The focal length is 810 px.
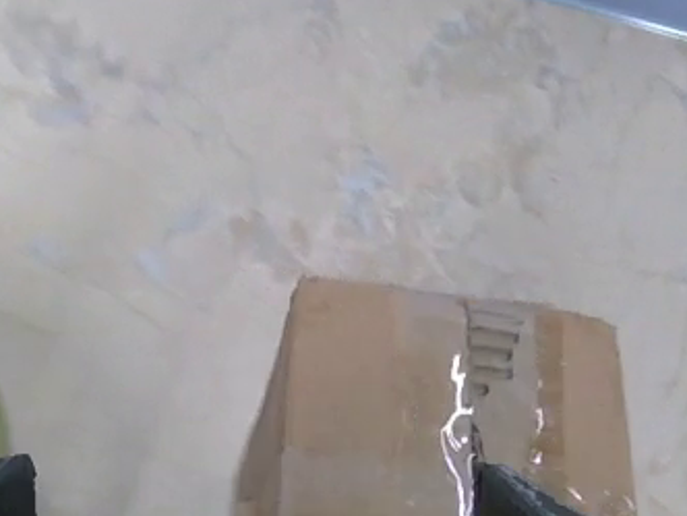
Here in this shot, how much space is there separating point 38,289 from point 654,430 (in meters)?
0.378

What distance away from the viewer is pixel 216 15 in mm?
617

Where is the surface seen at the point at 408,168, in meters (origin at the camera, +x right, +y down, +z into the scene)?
(0.043, -0.059, 0.560)

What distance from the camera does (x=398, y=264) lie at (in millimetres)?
518

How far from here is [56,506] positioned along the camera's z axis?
0.412 meters

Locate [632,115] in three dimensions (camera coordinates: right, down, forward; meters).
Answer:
(0.209, -0.102, 0.612)

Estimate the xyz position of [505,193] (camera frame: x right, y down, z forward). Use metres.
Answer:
(0.109, -0.042, 0.559)

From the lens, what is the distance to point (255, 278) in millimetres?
500

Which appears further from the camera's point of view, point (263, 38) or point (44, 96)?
point (263, 38)

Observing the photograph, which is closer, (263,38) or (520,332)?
(520,332)

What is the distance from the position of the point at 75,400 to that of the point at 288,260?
0.156 metres

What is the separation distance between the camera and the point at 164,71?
1.911 ft

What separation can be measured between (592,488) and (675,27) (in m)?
0.550

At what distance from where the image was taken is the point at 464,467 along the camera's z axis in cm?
22.8

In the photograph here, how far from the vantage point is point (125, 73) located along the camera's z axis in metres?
0.577

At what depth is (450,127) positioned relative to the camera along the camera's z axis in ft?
1.920

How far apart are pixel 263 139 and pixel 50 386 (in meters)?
0.220

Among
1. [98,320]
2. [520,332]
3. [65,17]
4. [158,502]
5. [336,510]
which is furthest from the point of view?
[65,17]

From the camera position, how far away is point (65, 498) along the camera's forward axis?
415 millimetres

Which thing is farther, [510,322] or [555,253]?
[555,253]

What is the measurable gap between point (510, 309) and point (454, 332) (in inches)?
0.79

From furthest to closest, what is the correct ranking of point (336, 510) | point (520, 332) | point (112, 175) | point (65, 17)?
point (65, 17)
point (112, 175)
point (520, 332)
point (336, 510)

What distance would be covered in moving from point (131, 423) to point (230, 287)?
0.105 metres
